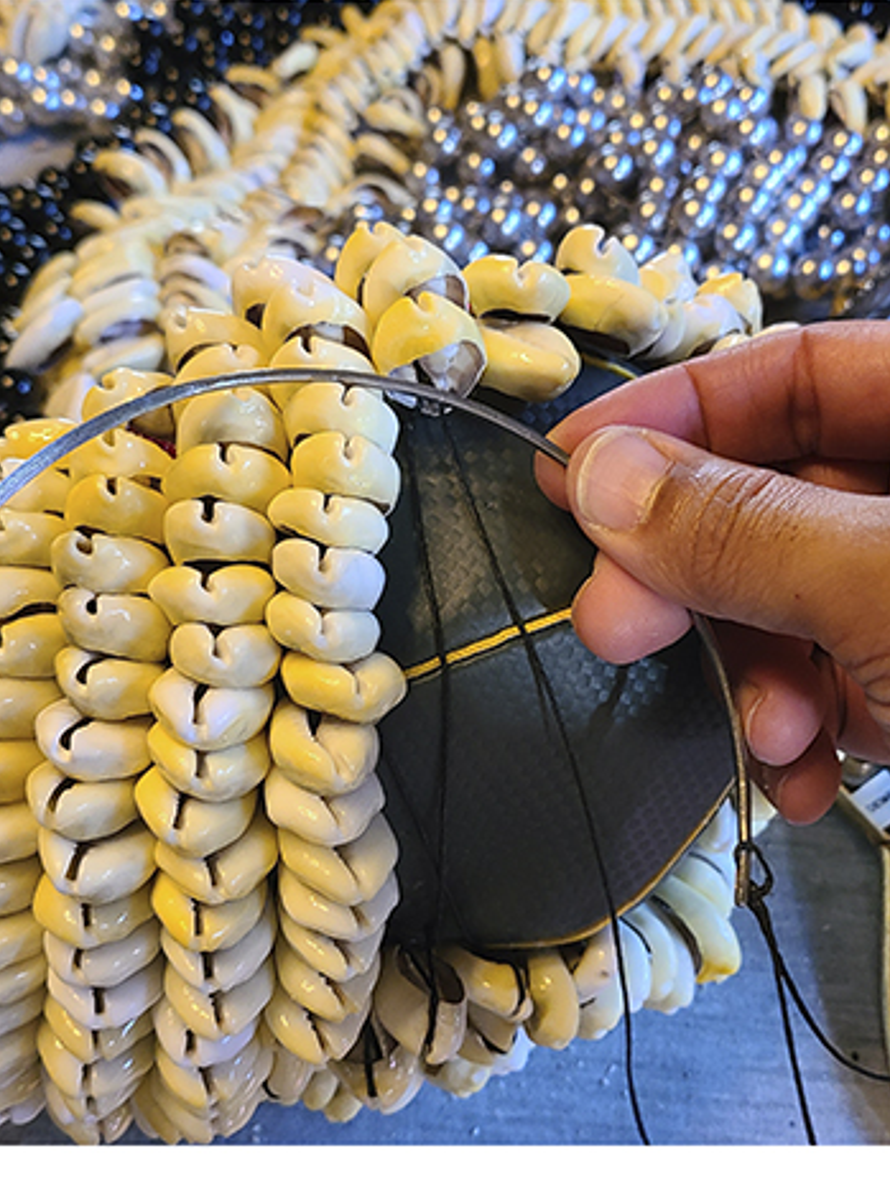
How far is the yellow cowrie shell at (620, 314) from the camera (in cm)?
25.6
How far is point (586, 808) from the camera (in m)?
0.24
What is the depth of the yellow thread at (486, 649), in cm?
23.4
